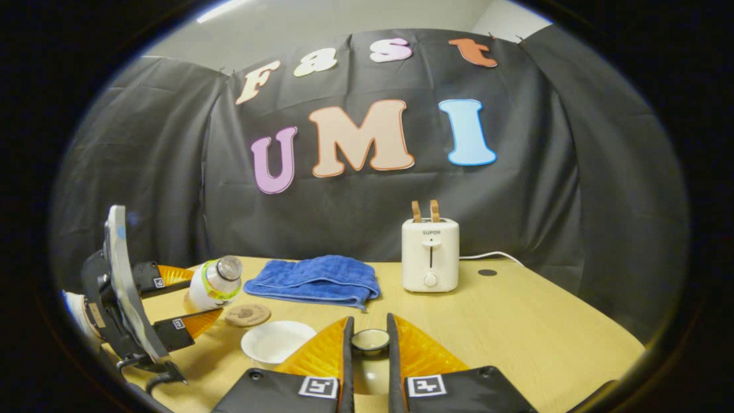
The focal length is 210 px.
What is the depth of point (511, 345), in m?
0.211
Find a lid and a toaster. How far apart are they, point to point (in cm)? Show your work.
Lid: pixel (370, 340), depth ≈ 11.3 cm
Toaster: pixel (430, 255), depth ≈ 42.3 cm
Difference across the image ≈ 12.3 cm
Depth difference = 42.3 - 11.3 = 31.0 cm
Distance = √(difference across the image² + depth difference²) = √(12.3² + 31.0²) = 33.4 cm
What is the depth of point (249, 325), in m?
0.290
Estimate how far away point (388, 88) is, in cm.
66.4
